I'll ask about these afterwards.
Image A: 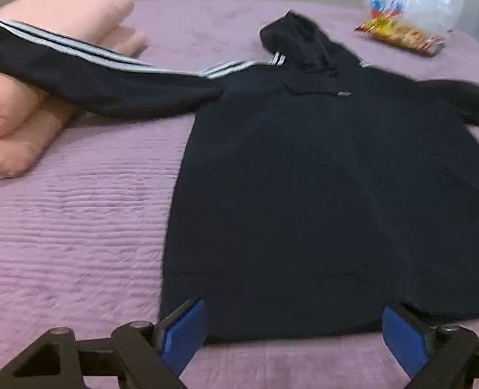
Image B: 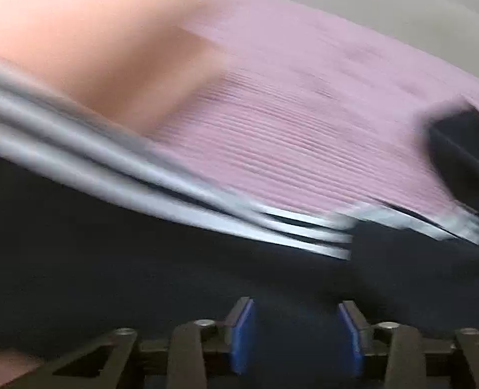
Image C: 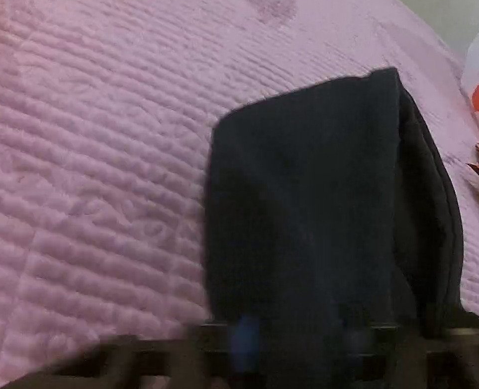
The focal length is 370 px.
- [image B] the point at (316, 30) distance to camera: 90 cm
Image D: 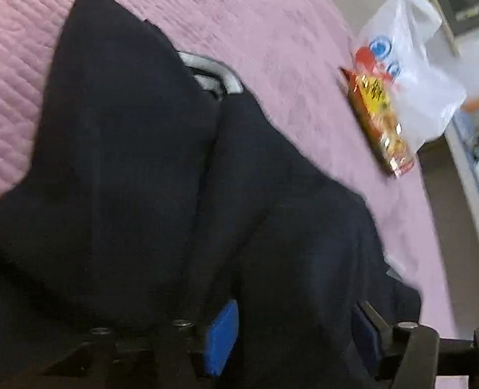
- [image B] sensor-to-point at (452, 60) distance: 158 cm
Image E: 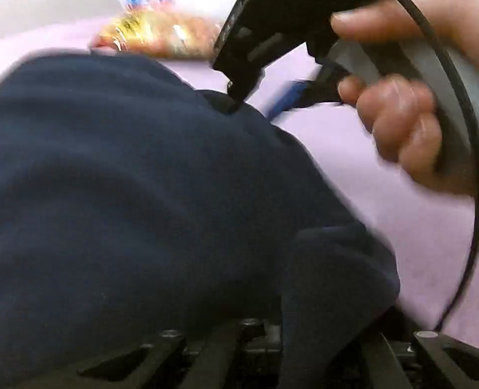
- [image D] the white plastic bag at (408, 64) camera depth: 94 cm
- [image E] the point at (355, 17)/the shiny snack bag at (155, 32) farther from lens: the shiny snack bag at (155, 32)
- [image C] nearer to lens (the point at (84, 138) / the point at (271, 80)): the point at (84, 138)
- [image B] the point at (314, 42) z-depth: 80 cm
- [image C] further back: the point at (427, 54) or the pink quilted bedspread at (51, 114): the point at (427, 54)
